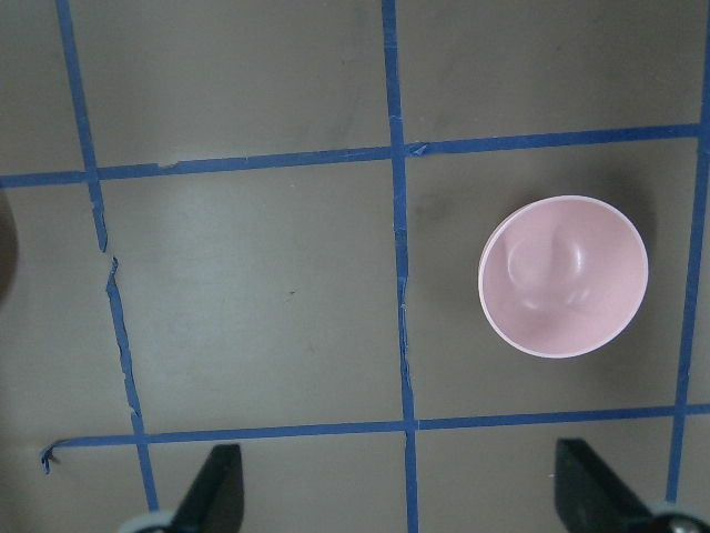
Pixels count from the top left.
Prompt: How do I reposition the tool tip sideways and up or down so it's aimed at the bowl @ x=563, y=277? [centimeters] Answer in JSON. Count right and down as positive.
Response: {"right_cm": 15.0, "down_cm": -2.4}

